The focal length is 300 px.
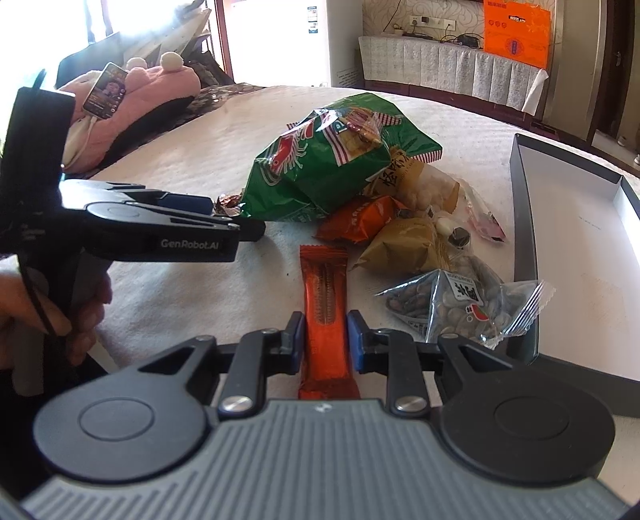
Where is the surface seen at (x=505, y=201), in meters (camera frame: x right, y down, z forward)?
(0.186, -0.048, 0.264)

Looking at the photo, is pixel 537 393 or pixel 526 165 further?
pixel 526 165

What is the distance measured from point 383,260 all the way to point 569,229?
0.21 m

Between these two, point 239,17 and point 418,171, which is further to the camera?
point 239,17

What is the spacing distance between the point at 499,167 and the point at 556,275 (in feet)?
0.60

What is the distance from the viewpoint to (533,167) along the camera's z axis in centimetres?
29.6

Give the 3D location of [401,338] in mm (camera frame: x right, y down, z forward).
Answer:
(25, 30, 93)

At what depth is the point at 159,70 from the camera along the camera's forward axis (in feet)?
1.73

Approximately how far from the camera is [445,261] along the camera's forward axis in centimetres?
17.2

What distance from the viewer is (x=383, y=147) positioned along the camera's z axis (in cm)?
17.9

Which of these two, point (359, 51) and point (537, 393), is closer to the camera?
point (537, 393)

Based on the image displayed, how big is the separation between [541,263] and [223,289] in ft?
0.82

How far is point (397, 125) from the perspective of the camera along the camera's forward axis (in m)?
0.27

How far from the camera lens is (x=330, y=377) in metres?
0.12

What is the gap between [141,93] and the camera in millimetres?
467

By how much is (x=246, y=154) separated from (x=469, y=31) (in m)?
2.17

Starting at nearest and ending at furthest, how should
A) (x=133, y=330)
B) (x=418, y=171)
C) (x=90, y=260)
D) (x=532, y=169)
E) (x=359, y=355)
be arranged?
(x=359, y=355), (x=90, y=260), (x=133, y=330), (x=418, y=171), (x=532, y=169)

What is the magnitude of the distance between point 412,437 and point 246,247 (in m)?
0.21

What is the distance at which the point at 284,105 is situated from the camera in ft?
1.71

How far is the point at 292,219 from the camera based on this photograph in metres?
0.22

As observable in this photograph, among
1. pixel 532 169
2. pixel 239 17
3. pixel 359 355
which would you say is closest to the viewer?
pixel 359 355

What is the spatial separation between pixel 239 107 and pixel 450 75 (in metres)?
1.57

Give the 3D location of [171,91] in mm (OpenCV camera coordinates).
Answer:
(-329, -332, 504)
